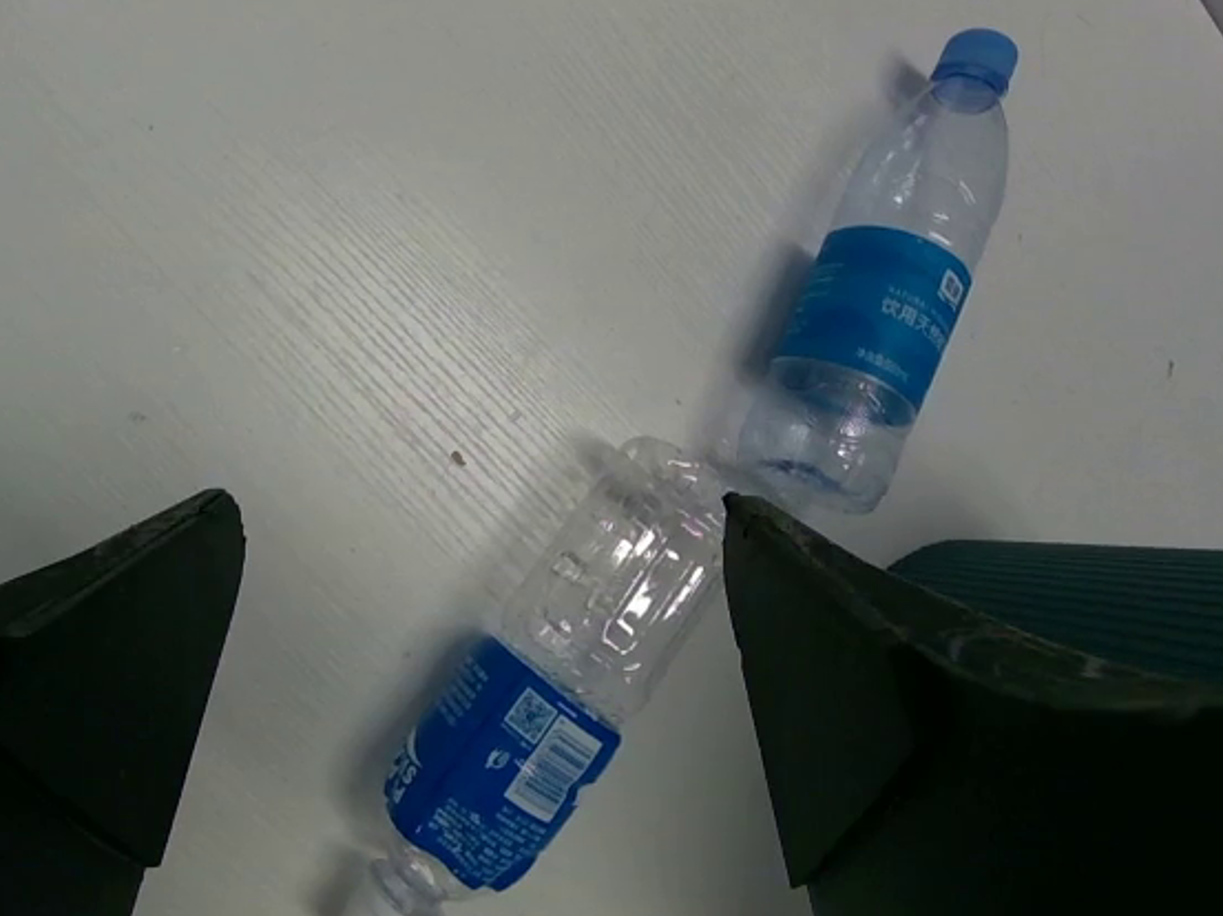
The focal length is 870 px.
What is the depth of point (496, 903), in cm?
34.9
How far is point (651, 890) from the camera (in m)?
0.370
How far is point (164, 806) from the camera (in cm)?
11.9
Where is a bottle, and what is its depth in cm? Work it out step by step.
Location: (848, 379)
Edges: (826, 239), (966, 300)
Size in the image = √((966 − 826)² + (300 − 239)²) = 153 px
Physical size ≈ 6.1 cm
Distance = focal length × physical size / size in the image = 870 × 6.1 / 153 = 34.7 cm
